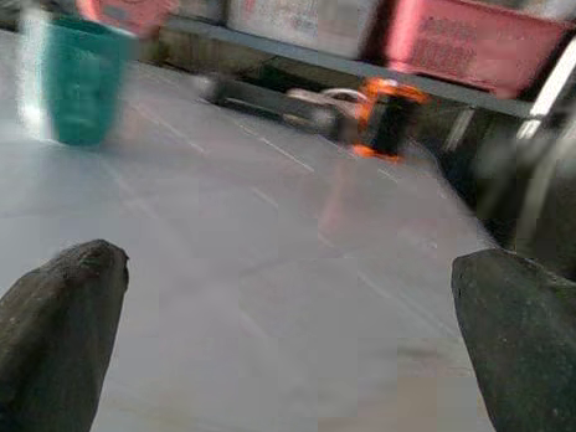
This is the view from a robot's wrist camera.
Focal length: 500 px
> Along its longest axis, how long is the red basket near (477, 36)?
About 10.3 in.
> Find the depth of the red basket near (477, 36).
About 30.3 in.
